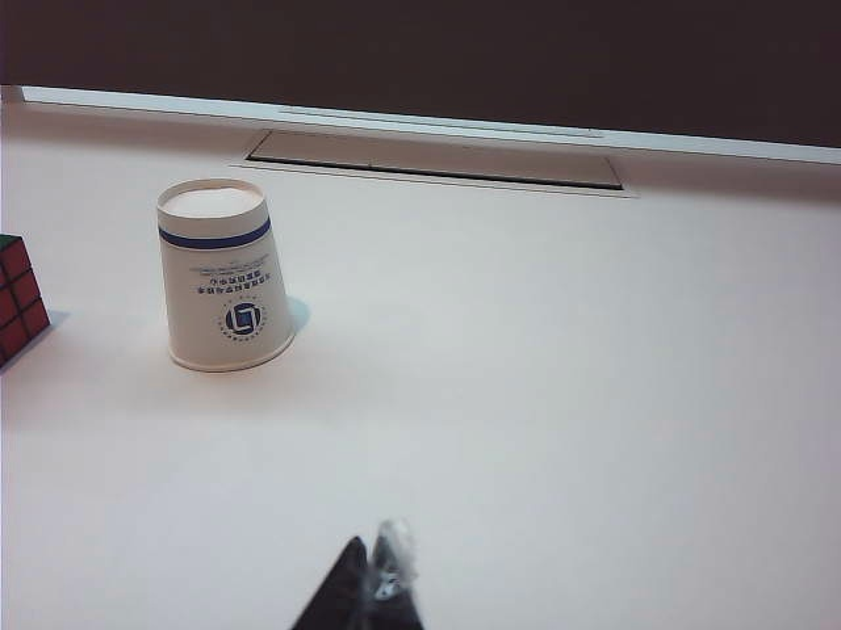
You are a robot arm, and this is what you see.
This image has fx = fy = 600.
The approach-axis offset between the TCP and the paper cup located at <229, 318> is 203 millimeters.
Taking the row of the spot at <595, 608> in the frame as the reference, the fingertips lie above it.
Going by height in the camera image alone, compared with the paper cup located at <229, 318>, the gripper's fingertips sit lower.
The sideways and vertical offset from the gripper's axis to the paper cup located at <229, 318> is 100 millimeters left and 85 millimeters down.
